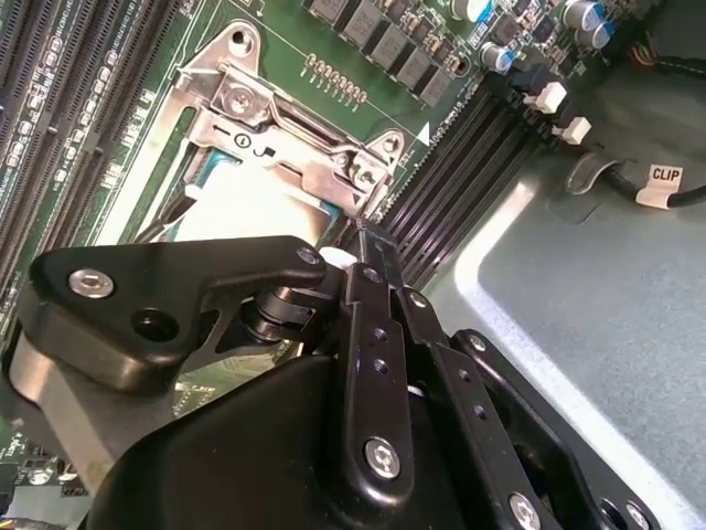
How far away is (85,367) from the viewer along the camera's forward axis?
6.4 cm

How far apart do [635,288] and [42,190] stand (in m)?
0.18

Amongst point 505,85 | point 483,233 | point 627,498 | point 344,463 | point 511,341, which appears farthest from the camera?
point 483,233

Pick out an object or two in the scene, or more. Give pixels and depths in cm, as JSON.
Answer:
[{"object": "cpu cover", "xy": [290, 124], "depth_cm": 12.3}]

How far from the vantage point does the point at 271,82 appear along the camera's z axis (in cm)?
11.9

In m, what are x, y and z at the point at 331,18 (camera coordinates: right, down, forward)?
(-0.005, -0.063, 0.110)

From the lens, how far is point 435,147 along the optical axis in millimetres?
152

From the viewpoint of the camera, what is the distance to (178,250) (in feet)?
0.29

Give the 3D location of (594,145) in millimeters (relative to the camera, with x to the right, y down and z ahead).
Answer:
(90, -45, 162)

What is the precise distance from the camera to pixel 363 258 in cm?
13.1

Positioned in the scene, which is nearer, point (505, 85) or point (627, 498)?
point (627, 498)

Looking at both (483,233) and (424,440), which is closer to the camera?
(424,440)

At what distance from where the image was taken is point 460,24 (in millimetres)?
129

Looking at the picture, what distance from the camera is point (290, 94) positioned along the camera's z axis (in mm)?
123

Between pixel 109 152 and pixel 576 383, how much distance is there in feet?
0.52

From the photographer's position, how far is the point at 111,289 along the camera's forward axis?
70 millimetres

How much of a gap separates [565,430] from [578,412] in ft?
0.18

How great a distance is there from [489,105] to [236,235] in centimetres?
9.6
